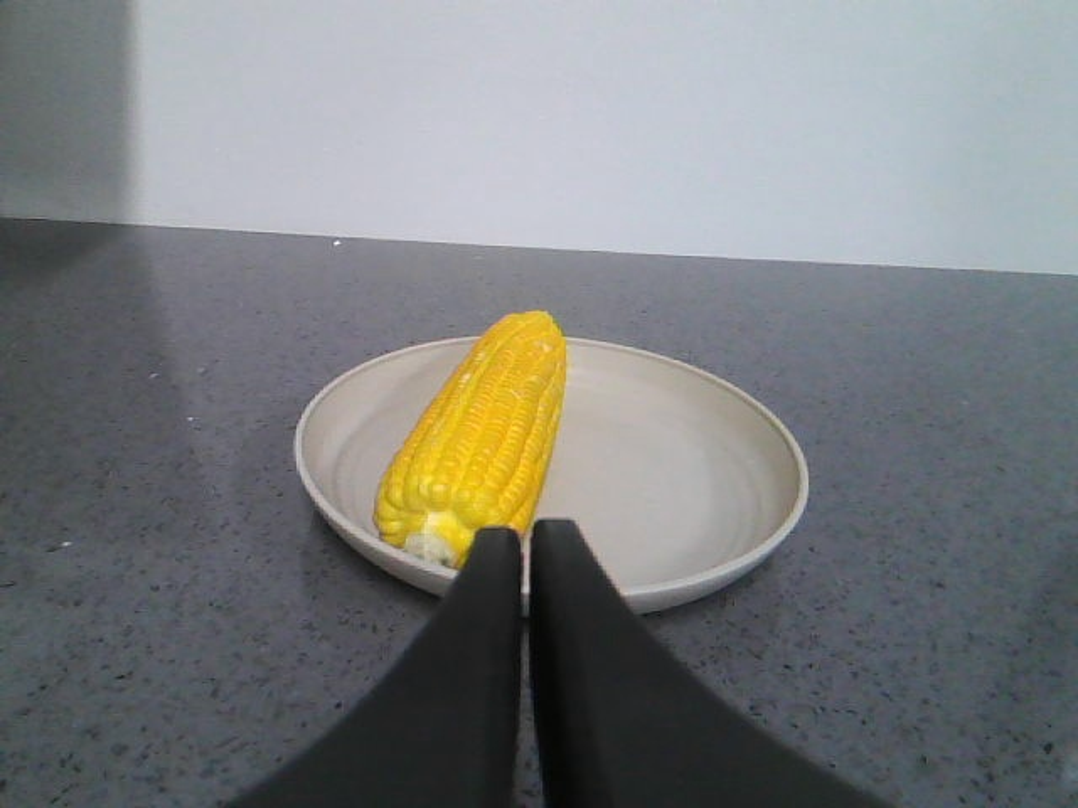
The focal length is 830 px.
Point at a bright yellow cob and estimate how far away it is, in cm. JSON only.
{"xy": [465, 472], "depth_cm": 27.0}
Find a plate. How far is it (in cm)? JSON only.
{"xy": [679, 475], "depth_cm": 32.4}
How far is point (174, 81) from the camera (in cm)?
60.2
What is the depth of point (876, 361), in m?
0.460
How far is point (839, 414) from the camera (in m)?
0.394
